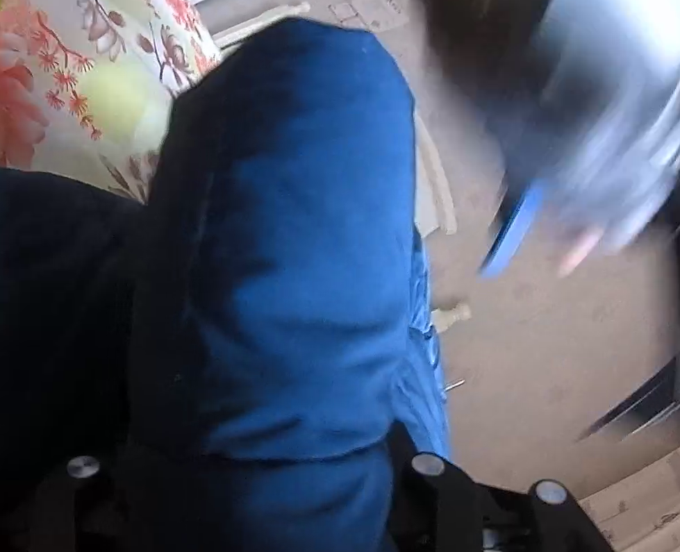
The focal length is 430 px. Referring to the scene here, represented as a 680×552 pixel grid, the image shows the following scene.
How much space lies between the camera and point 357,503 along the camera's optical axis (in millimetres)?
70

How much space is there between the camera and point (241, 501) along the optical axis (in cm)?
6.5

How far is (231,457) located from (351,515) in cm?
2.4

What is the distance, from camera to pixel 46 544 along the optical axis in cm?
4.8

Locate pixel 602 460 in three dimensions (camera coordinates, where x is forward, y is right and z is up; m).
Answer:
(1.231, 0.976, -0.631)

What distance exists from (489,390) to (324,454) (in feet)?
4.66

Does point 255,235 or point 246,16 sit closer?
point 255,235

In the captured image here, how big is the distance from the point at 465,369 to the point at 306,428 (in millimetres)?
1400

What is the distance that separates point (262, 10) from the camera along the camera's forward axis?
1.85m

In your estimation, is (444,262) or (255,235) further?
(444,262)

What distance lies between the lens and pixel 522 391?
1.34m

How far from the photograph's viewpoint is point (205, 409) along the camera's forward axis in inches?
2.80

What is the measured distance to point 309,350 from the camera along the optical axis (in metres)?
0.08

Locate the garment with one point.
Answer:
(289,274)

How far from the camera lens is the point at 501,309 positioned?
1414mm

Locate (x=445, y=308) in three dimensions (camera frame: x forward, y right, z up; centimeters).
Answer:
(142.5, 35.9, -10.7)

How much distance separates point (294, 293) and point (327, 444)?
0.03 m

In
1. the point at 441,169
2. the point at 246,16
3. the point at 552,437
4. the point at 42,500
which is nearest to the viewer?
the point at 42,500
